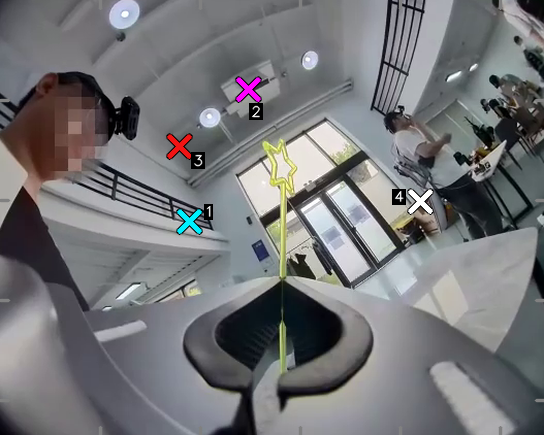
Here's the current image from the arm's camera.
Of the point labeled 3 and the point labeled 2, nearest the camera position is the point labeled 2.
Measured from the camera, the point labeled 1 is 11.3 feet away.
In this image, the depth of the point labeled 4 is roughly 8.4 feet.
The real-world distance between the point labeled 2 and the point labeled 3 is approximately 9.6 feet.
